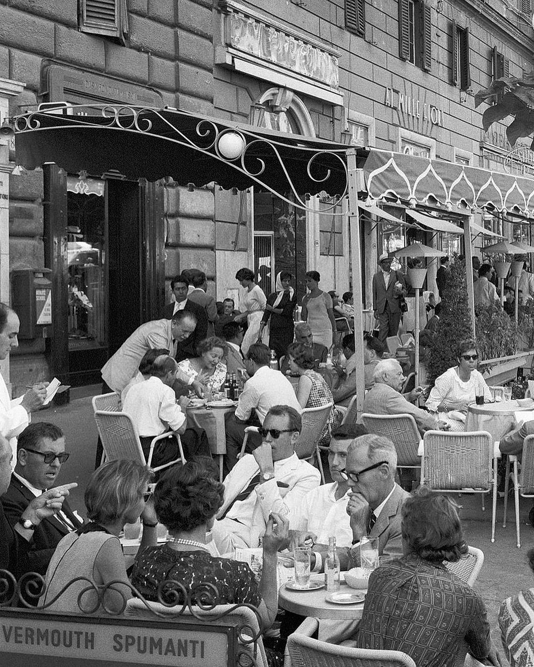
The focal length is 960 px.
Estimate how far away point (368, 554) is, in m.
3.895
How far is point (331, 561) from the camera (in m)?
3.893
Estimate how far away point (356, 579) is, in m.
3.852
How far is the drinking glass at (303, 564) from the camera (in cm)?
392.6
